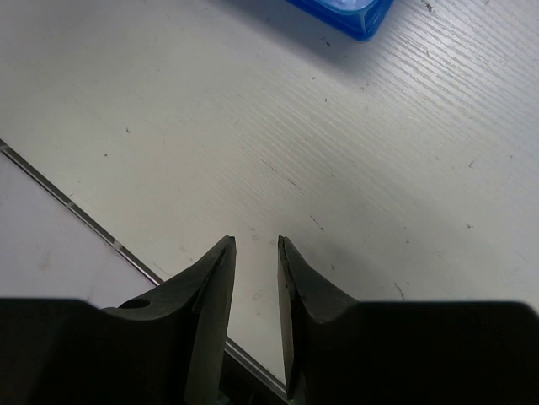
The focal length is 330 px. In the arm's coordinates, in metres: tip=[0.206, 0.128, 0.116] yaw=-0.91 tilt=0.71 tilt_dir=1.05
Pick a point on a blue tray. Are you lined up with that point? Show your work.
Blue tray: at (358, 17)
Where the gripper would land, going straight down: (305, 197)
Offset right in the image ≈ 0.032 m
Offset up in the image ≈ 0.112 m
Image right, in the arm's axes = (cos(yaw), sin(yaw)) = (cos(-0.91), sin(-0.91)) = (0.614, -0.790)
Image up, in the arm's axes = (-sin(yaw), cos(yaw)) = (0.790, 0.614)
Move = offset right × image right + offset up × image up = 0.032 × (0.614, -0.790) + 0.112 × (0.790, 0.614) = (0.108, 0.043) m
Goal = tip + move = (0.206, 0.128) + (0.108, 0.043) = (0.314, 0.171) m
Distance to move = √(0.108² + 0.043²) = 0.116 m
Lined up (within 0.02 m)? 0.116 ≥ 0.02, so no
